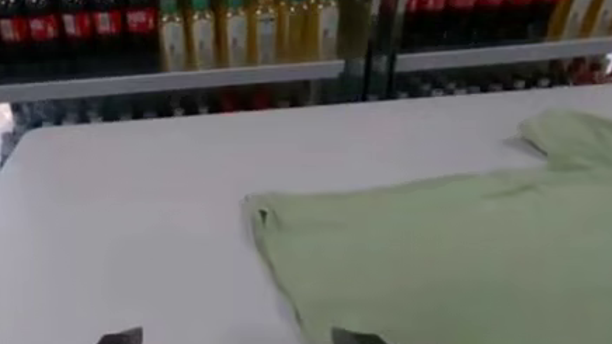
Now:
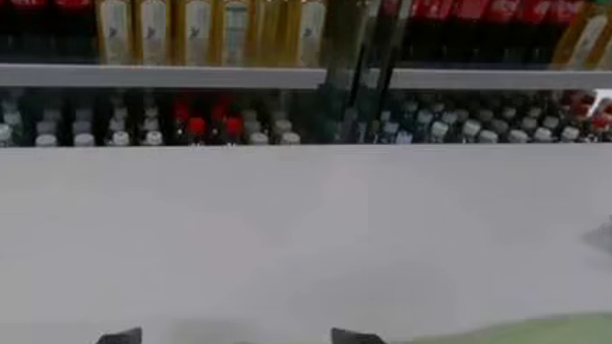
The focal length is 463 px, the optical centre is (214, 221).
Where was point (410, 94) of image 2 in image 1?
[423, 76]
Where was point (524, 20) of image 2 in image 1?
[514, 2]
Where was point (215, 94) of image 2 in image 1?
[255, 91]
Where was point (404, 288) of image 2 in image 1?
[371, 175]
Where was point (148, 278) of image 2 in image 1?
[216, 178]
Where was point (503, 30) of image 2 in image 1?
[495, 13]
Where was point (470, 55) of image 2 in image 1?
[470, 37]
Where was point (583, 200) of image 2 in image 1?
[514, 125]
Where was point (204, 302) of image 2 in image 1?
[249, 186]
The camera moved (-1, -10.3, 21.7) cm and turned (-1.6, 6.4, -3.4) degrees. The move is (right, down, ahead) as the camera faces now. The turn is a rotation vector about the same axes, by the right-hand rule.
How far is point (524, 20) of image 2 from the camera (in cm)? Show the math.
In image 1: (514, 2)
Lens distortion: small
Corrected for the turn = (514, 2) rotated by (1.6, -6.4, 3.4) degrees = (460, 16)
Parallax in x = 460 - 524 = -64 px
Pixels from centre = 460 - 214 = 246 px
Depth = (focal length * move right - pixels from centre * move ahead) / parallax = (463 * (-1) - 246 * 21.7) / (-64) = (-463 - 5338.2) / (-64) = -5801.2 / (-64) = 90.6 cm
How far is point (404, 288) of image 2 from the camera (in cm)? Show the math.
In image 1: (371, 175)
Lens distortion: small
Corrected for the turn = (371, 175) rotated by (1.6, -6.4, 3.4) degrees = (318, 171)
Parallax in y = 171 - 288 = -117 px
Pixels from centre = 171 - 221 = -50 px
Depth = (focal length * move down - pixels from centre * move ahead) / parallax = (463 * (-10.3) - (-50) * 21.7) / (-117) = (-4768.9 - (-1085)) / (-117) = -3683.9 / (-117) = 31.5 cm
